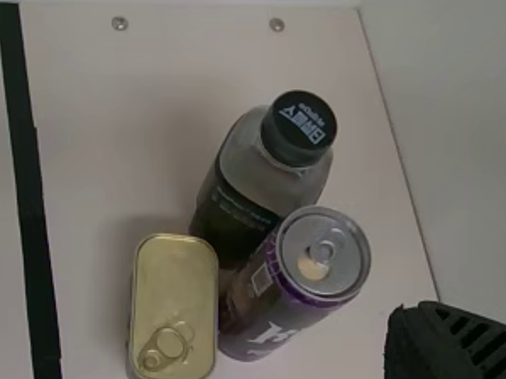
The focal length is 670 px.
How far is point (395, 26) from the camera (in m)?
0.57
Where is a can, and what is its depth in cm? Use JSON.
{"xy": [310, 268], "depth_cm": 35.2}
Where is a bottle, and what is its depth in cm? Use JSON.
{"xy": [271, 163], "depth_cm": 37.6}
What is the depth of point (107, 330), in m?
0.47
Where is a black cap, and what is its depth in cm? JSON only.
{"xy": [298, 129], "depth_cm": 35.9}
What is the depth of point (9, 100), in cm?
50.6
